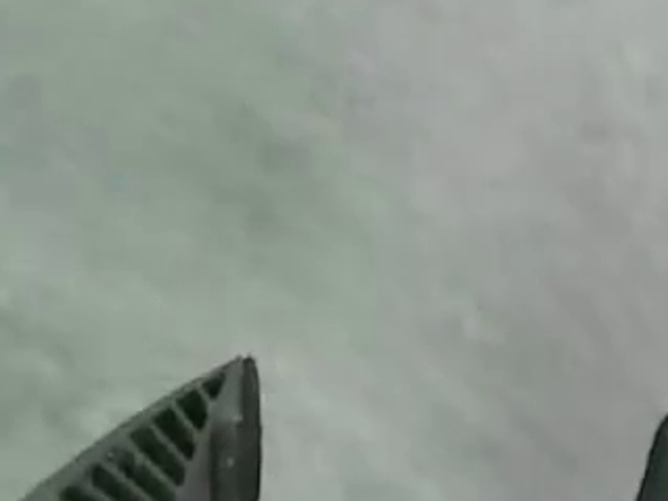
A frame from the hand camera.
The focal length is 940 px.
### What distance separates the spot at 68,491 from the camera in metres?
0.102 meters

### Measure the straight-line distance from the spot at 149,311 to the spot at 465,227. Report lengths in metres.
0.131 meters

### How far apart are the spot at 120,281 and the spot at 319,208 in real space, point to point in metres?
0.081 meters

